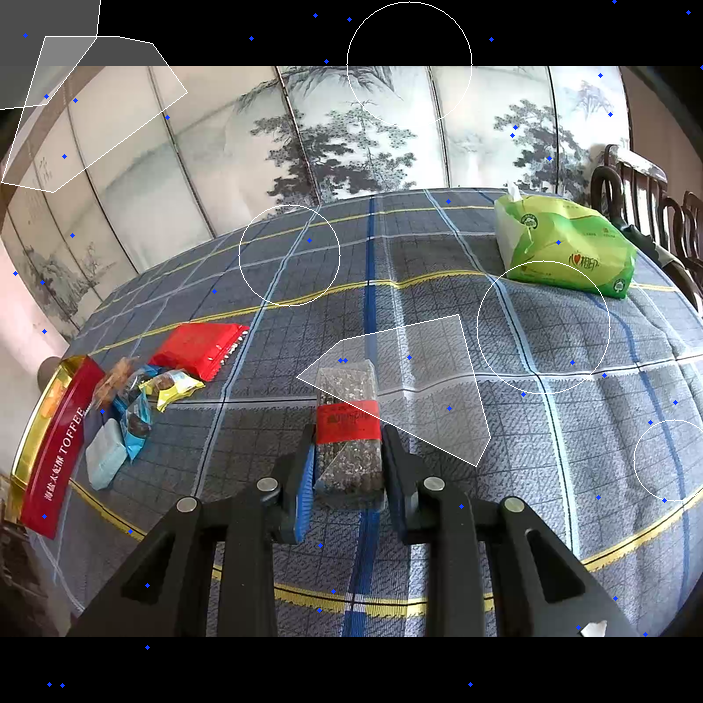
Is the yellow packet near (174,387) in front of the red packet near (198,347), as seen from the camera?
yes

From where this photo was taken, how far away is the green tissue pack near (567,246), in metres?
0.148

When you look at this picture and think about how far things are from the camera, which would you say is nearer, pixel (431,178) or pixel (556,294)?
pixel (556,294)

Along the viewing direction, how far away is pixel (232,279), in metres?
0.315

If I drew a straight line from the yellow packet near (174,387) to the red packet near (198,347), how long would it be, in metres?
0.047

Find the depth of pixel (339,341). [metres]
0.186

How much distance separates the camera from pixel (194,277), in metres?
0.368

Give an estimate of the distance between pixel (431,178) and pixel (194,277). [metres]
0.877

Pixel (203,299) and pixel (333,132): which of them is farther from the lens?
pixel (333,132)

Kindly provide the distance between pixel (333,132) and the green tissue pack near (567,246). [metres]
0.868

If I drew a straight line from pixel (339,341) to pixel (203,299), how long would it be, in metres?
0.221

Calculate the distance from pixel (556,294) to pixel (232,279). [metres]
0.355

